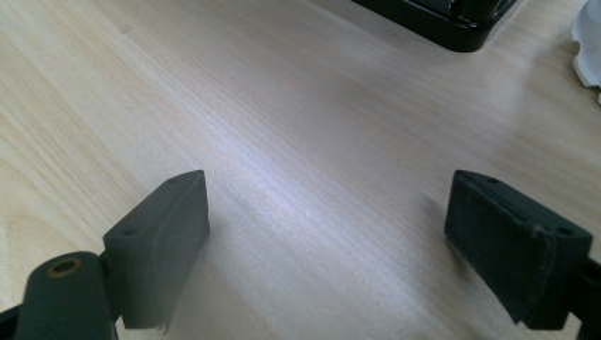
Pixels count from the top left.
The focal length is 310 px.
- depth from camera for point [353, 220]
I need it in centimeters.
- Maybe 10.4 centimeters.
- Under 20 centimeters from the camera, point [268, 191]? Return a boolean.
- true
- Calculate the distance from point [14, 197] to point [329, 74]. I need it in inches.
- Estimated: 5.1 inches.
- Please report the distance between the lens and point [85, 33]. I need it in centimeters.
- 15.3 centimeters from the camera.
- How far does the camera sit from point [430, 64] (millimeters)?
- Around 139 millimeters.
